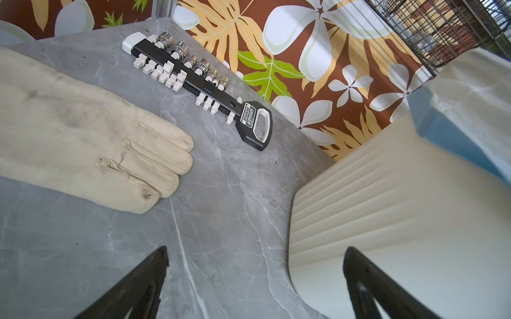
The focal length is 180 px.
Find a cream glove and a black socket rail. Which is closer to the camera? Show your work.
Cream glove: at (83, 132), depth ≈ 20.9 cm
Black socket rail: at (199, 83), depth ≈ 36.3 cm
Depths: 20.9 < 36.3
Closer to the camera: cream glove
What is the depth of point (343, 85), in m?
0.457
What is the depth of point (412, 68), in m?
0.395
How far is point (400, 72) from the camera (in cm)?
40.7
